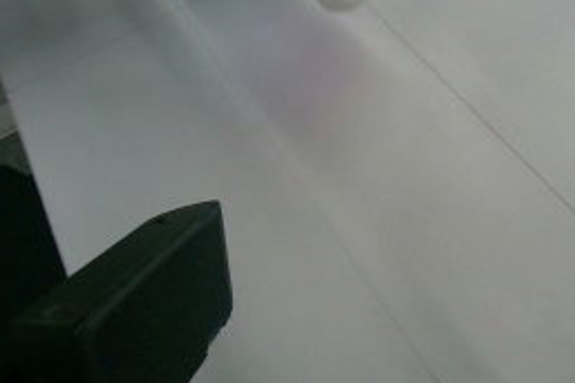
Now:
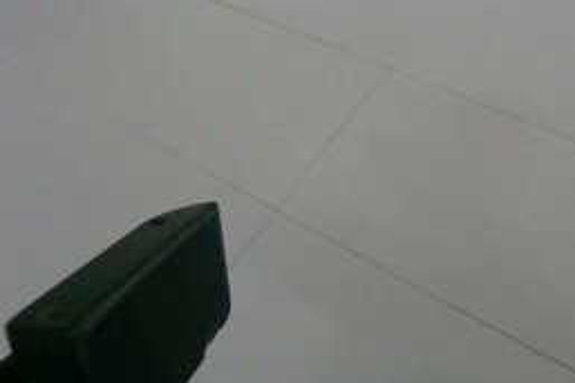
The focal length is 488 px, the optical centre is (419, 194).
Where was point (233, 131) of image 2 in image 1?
[467, 318]
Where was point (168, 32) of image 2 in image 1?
[423, 144]
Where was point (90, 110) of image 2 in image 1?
[321, 218]
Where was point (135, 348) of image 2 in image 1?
on the gripper
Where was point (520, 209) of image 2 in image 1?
out of view
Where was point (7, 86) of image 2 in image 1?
[250, 150]
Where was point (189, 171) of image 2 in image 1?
[406, 353]
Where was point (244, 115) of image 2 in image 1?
[484, 301]
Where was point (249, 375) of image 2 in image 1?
out of view
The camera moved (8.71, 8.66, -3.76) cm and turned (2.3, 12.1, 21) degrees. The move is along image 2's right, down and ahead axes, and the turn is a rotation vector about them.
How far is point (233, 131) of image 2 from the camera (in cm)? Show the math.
Match in image 1: (467, 318)
Lens distortion: small
With the camera's turn undone = (467, 318) rotated by (-2.3, -12.1, -21) degrees = (411, 331)
Parallax in y = 331 - 131 = 200 px
Pixels from centre = 331 - 194 = 137 px
Depth = (focal length * move down - pixels from centre * move ahead) / parallax = (488 * 8.66 - 137 * (-3.76)) / 200 = (4226.08 - (-515.12)) / 200 = 4741.2 / 200 = 23.7 cm
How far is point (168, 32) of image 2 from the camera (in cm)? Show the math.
Match in image 1: (423, 144)
Lens distortion: small
With the camera's turn undone = (423, 144) rotated by (-2.3, -12.1, -21) degrees = (306, 183)
Parallax in y = 183 - 32 = 151 px
Pixels from centre = 183 - 194 = -11 px
Depth = (focal length * move down - pixels from centre * move ahead) / parallax = (488 * 8.66 - (-11) * (-3.76)) / 151 = (4226.08 - 41.36) / 151 = 4184.72 / 151 = 27.7 cm
